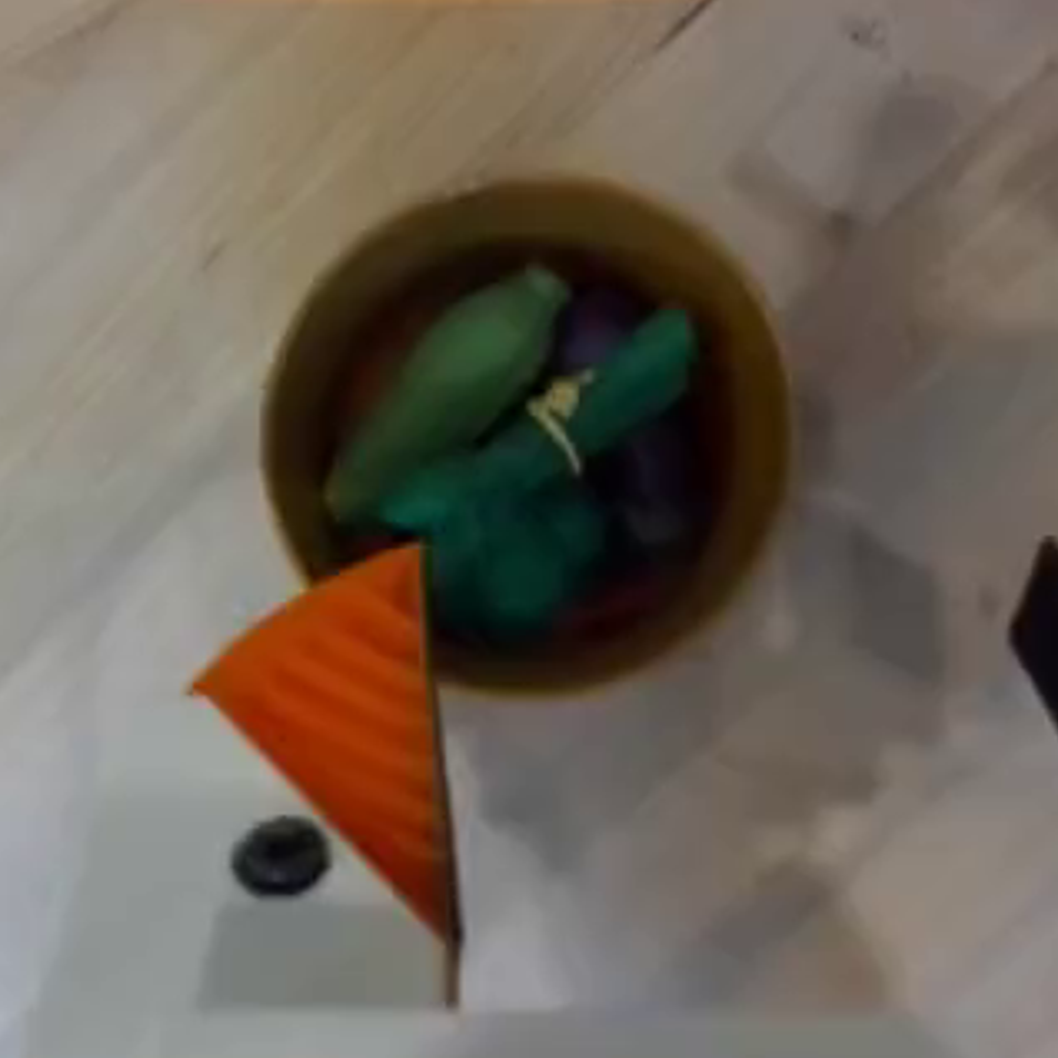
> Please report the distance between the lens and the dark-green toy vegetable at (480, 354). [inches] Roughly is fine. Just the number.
13
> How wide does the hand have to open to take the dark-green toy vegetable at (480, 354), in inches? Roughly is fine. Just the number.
1
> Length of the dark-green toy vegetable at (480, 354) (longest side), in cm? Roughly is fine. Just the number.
9
